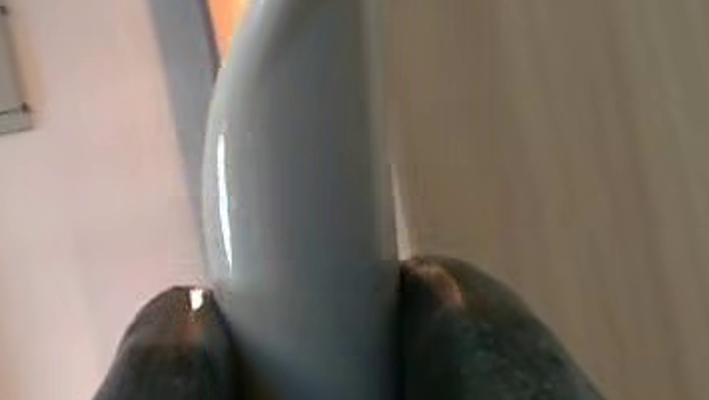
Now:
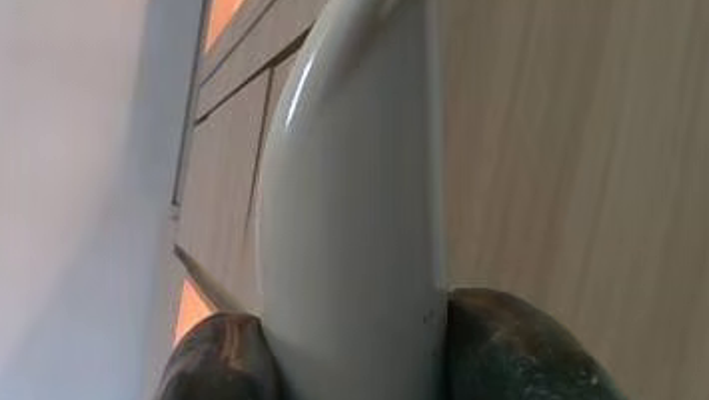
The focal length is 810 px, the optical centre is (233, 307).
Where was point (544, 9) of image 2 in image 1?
[538, 90]
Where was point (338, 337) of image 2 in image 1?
moved
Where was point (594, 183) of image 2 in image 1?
[656, 222]
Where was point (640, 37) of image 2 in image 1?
[641, 74]
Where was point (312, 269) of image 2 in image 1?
moved
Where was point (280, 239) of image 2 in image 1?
moved
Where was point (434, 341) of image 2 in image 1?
on the gripper
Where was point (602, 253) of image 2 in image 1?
[694, 282]
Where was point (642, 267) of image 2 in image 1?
out of view
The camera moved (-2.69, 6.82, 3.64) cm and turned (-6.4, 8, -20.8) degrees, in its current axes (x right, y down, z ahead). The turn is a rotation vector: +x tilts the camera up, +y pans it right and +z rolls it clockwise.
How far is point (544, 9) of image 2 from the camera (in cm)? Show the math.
In image 1: (538, 90)
Lens distortion: small
Without the rotation = (538, 90) rotated by (6.4, -8, 20.8) degrees = (494, 107)
Parallax in y = 107 − 9 = 98 px
Pixels from centre = 107 − 307 = -200 px
Depth = (focal length × move down − pixels from centre × move ahead) ÷ parallax = (810 × 6.82 − (-200) × 3.64) ÷ 98 = (5524.2 − (-728)) ÷ 98 = 6252.2 ÷ 98 = 63.8 cm
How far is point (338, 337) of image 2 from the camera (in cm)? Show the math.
In image 1: it moved, so can't triangulate
Depth by eye ≈ 8.3 cm
